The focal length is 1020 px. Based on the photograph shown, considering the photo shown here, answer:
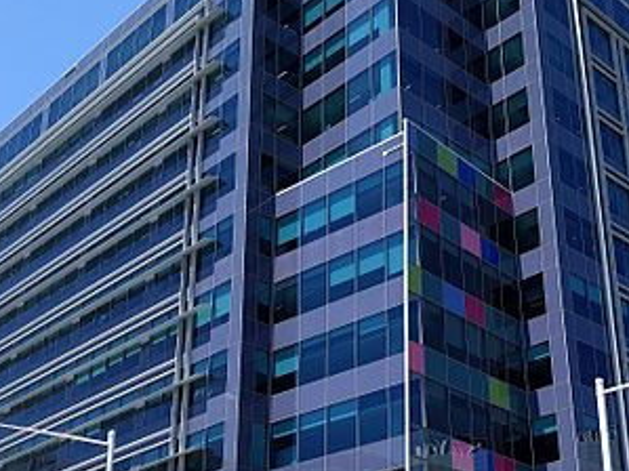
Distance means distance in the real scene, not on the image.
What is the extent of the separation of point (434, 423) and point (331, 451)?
473 centimetres

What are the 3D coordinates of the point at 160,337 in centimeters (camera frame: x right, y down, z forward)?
(-788, 529, 5312)

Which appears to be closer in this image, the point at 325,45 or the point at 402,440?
the point at 402,440

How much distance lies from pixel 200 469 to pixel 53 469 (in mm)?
14725

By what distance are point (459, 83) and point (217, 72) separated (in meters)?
13.1

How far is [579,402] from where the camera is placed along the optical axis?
4456cm

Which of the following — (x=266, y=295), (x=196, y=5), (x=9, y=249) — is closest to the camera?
(x=266, y=295)

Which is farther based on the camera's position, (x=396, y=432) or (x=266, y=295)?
(x=266, y=295)

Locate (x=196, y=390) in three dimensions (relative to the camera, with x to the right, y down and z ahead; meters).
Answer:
(-5.62, 7.39, 48.84)

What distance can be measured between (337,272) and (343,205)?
332 centimetres

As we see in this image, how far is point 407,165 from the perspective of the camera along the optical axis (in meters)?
45.7

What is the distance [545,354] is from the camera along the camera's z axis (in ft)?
153

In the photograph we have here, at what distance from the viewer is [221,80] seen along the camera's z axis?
185ft

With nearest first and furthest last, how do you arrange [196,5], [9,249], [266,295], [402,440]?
[402,440] < [266,295] < [196,5] < [9,249]

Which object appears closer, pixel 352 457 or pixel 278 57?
pixel 352 457

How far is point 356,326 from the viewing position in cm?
4429

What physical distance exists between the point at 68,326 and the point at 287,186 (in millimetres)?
18347

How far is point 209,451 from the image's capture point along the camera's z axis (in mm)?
46280

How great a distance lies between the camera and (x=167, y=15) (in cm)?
6300

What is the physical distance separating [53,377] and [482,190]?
28810 mm

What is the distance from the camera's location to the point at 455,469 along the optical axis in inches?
1619

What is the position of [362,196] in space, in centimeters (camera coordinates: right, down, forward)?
(223, -175, 4690)

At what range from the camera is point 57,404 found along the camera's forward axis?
2388 inches
